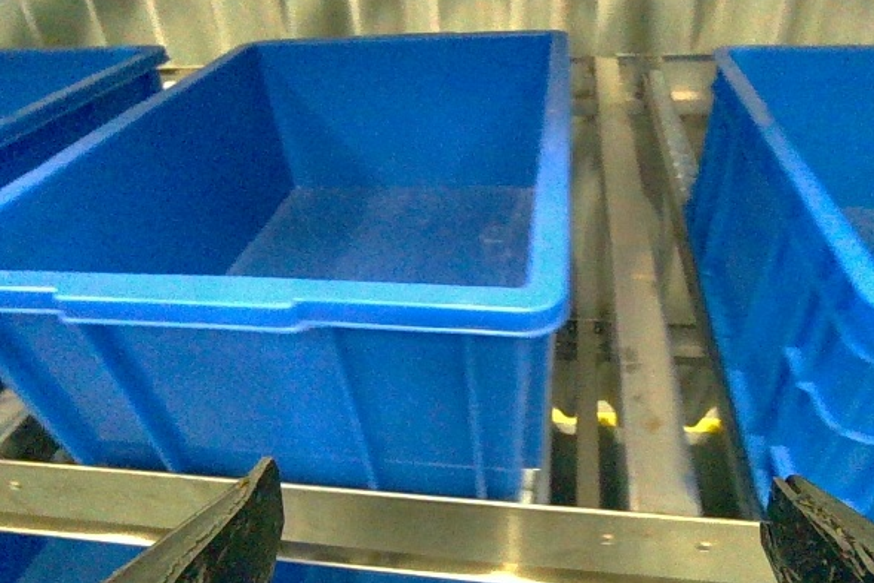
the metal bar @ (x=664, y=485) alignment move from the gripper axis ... Right: 3.9 inches, down: 6.4 inches
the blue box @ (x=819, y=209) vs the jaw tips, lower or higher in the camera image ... Higher
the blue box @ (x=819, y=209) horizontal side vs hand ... Right
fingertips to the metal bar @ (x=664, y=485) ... 10.3 inches
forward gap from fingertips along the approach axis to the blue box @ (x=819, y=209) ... 9.5 inches
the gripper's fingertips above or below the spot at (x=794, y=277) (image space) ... Below
